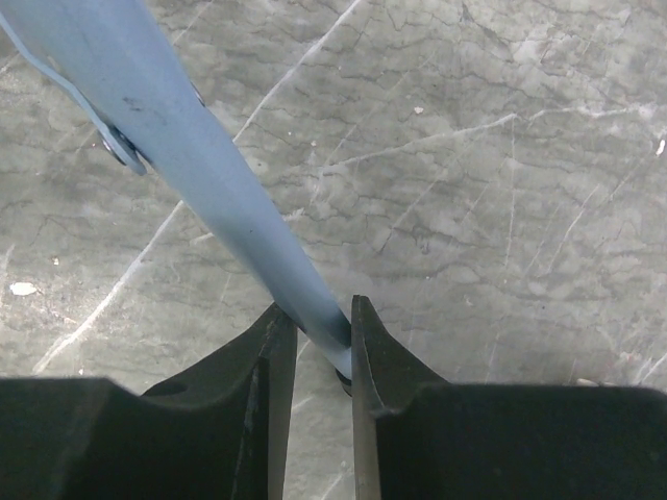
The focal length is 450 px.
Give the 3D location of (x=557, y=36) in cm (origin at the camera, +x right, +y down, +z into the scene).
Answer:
(10.2, -9.7, 20.3)

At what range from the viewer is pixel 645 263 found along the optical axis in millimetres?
226

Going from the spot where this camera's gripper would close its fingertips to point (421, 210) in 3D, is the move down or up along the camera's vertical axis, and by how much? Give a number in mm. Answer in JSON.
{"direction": "up", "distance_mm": 35}

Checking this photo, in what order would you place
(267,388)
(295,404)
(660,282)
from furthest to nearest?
(660,282) > (295,404) > (267,388)

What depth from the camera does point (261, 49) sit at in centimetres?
17.8

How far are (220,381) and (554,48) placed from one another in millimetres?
209

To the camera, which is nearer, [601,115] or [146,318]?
[146,318]

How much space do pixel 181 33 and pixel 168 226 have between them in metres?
0.07

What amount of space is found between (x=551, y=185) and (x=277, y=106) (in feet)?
0.43

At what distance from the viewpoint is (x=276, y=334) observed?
10.6 centimetres

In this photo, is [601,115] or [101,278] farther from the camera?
[601,115]

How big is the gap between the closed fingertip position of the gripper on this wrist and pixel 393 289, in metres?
0.06

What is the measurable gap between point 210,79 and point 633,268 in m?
0.22

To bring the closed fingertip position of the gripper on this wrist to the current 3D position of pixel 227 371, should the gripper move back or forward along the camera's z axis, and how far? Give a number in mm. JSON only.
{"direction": "back", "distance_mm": 67}

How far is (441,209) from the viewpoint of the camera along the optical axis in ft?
0.66

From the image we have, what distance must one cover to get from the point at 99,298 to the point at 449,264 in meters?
0.15

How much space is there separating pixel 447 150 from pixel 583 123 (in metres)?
0.07

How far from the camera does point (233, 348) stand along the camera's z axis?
9.7 centimetres

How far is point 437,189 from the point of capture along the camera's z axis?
199 millimetres

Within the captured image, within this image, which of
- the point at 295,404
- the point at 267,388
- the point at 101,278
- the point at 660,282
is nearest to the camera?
the point at 267,388

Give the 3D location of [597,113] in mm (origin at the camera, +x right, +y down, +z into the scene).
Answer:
(126, -65, 211)

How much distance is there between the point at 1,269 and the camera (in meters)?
0.17

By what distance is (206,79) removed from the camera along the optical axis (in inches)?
6.90

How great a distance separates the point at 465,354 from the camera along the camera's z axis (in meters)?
0.21

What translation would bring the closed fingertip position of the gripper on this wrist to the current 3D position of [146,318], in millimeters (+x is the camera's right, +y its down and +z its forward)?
(-70, 9, 30)

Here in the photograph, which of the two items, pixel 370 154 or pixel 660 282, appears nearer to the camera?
pixel 370 154

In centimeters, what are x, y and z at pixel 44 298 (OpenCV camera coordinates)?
(-11.0, 1.8, 17.2)
